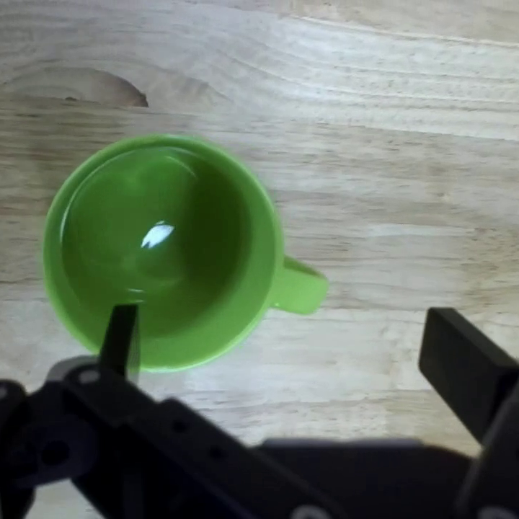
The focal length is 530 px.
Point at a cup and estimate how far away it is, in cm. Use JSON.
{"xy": [167, 252], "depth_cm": 27.3}
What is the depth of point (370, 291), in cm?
30.6
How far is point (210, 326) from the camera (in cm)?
21.2
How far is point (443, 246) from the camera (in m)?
0.31
